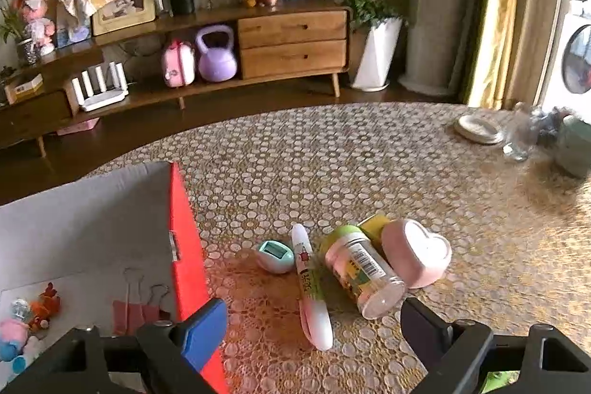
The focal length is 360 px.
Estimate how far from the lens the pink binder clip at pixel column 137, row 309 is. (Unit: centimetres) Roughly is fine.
27
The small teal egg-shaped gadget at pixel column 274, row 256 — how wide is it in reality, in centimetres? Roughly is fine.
4
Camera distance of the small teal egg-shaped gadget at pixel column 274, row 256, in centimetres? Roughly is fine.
34
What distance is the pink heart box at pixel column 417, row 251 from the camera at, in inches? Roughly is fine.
12
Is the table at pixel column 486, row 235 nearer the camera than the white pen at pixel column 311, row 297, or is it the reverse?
white pen
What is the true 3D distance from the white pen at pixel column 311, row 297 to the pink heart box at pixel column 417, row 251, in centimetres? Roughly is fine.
10
